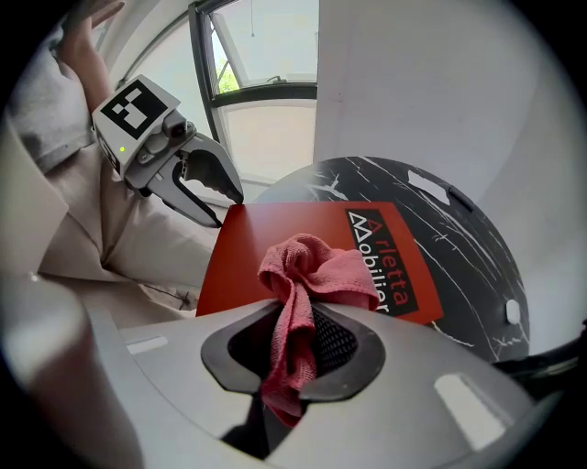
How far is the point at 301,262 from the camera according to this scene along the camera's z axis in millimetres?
107

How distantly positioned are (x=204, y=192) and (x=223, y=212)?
1.285 ft

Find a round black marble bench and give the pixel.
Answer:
(468, 238)

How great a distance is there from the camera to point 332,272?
10.0 cm

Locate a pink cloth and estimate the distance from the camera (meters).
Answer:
(307, 266), 0.108 meters

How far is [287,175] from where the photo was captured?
0.304m

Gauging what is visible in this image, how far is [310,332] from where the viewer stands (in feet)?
0.263

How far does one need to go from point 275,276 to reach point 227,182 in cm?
14.8

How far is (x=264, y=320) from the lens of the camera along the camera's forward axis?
7.4 centimetres

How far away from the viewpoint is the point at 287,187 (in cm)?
27.3

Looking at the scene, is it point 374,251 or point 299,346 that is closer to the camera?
point 299,346

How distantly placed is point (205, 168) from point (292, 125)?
942 mm

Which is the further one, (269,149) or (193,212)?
(269,149)

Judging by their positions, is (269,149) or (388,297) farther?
(269,149)

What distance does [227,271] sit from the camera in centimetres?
13.3

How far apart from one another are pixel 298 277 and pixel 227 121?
1.400 meters

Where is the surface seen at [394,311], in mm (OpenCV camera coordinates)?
(92, 73, 99)

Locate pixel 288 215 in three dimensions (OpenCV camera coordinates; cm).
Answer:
(-0.7, -2.1, 17.7)

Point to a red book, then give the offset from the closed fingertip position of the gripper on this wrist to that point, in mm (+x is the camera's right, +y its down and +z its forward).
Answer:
[248,252], offset (-43, -30, 40)

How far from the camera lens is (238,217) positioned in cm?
17.9
